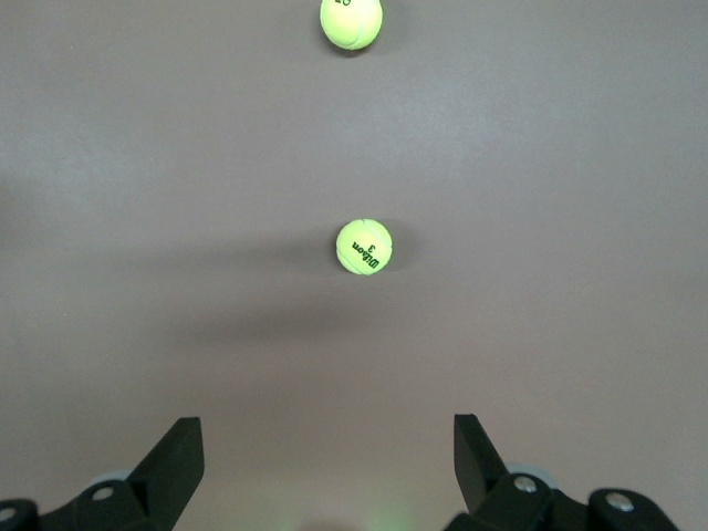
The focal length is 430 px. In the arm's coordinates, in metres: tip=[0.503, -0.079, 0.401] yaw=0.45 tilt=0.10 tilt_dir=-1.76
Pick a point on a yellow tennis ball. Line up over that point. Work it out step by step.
Yellow tennis ball: pixel (350, 22)
Going straight down, the gripper lands at: (361, 260)
Error right in the picture ~ -0.008 m
Error up in the picture ~ 0.258 m
Picture right, in the arm's axes = (cos(yaw), sin(yaw)) = (cos(0.45), sin(0.45)) = (0.900, 0.435)
Picture up, in the arm's axes = (-sin(yaw), cos(yaw)) = (-0.435, 0.900)
Move = error right * picture right + error up * picture up = -0.008 * (0.900, 0.435) + 0.258 * (-0.435, 0.900) = (-0.119, 0.229) m
New position = tip + move = (0.503, -0.079) + (-0.119, 0.229) = (0.384, 0.150) m
Length of the move = sqrt((-0.119)**2 + 0.229**2) = 0.258 m
Already lined up (within 0.02 m)? 0.258 >= 0.02, so no
